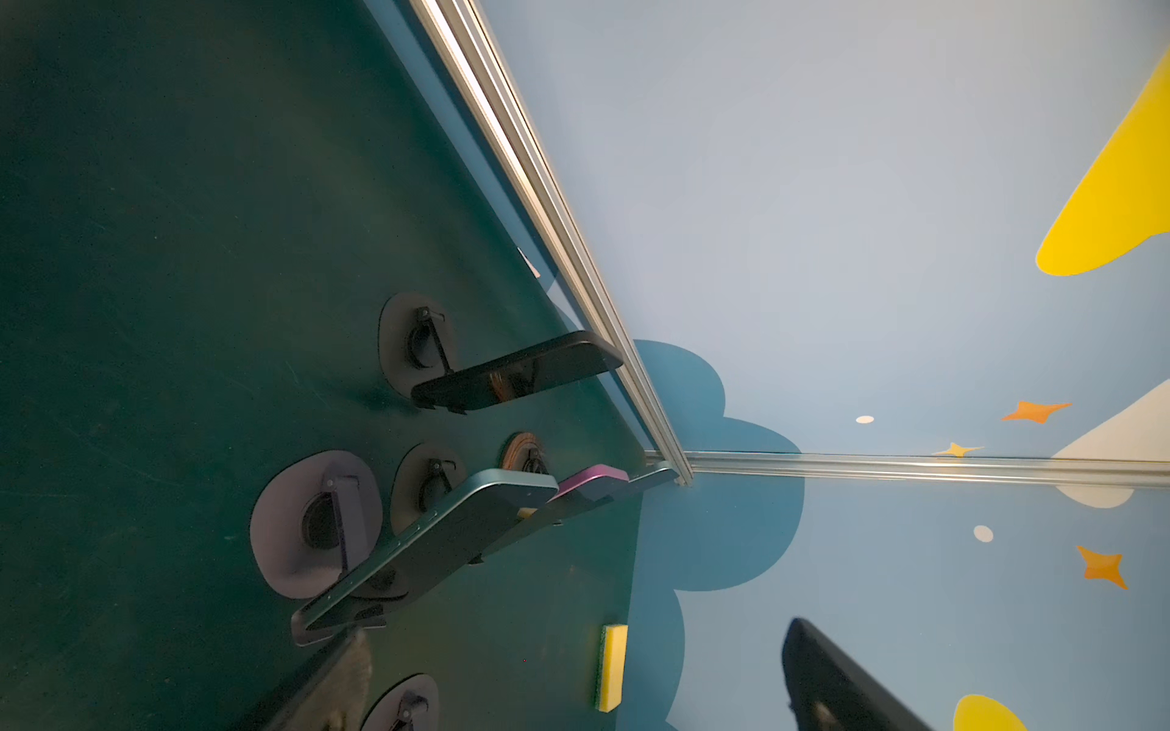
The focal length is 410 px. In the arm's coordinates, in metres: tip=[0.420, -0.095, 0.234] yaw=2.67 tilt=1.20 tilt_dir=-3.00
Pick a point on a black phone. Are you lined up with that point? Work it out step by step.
Black phone: pixel (574, 356)
Spot straight below the gripper: (137, 553)
Offset right in the picture ≈ 0.141 m
Offset up in the picture ≈ 0.097 m
Picture right, in the arm's axes = (cos(yaw), sin(yaw)) = (cos(2.67), sin(2.67)) = (-0.891, 0.454)
Picture up, in the arm's axes = (-sin(yaw), cos(yaw)) = (-0.454, -0.891)
Move = offset right × picture right + offset up × picture up = 0.141 × (-0.891, 0.454) + 0.097 × (-0.454, -0.891) = (-0.170, -0.022) m
Goal = tip + move = (0.420, -0.095) + (-0.170, -0.022) = (0.250, -0.117) m
Distance to move = √((-0.170)² + (-0.022)²) = 0.171 m
Lined up (within 0.02 m)? 0.171 ≥ 0.02, so no
